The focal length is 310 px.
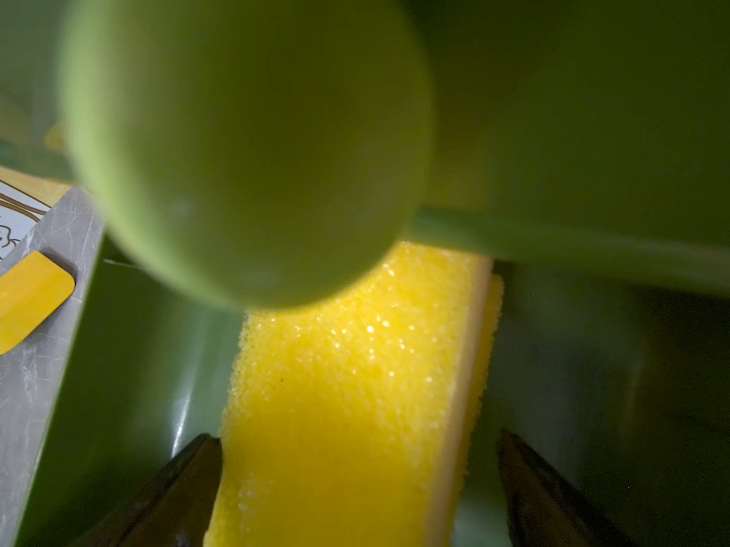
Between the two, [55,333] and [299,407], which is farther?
[55,333]

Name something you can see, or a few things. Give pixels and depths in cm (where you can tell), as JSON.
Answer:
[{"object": "yellow sponge", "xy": [346, 388]}, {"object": "round green knob", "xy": [245, 151]}, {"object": "yellow trowel", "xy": [0, 312], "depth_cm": 23.3}]

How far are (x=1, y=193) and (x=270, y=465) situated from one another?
42.7 centimetres

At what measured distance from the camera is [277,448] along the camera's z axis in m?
0.088

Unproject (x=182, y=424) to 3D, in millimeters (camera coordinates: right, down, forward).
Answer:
(-85, 66, 139)

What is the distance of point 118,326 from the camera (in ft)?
0.381

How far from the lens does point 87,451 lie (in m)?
0.114

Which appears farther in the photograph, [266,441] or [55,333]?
[55,333]

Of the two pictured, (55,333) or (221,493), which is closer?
(221,493)

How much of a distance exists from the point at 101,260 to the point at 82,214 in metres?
0.244

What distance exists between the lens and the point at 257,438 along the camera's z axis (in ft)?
0.296

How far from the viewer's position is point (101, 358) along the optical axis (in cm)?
11.3

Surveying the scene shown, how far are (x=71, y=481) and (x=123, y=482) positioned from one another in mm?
20

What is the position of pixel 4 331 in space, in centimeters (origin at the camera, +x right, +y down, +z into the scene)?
(-28.5, 4.3, 23.0)

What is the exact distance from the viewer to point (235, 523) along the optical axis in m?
0.087

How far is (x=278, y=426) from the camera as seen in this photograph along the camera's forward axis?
89mm

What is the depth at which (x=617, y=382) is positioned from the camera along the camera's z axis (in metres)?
0.102

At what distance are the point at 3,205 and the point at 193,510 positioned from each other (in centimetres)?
42.3
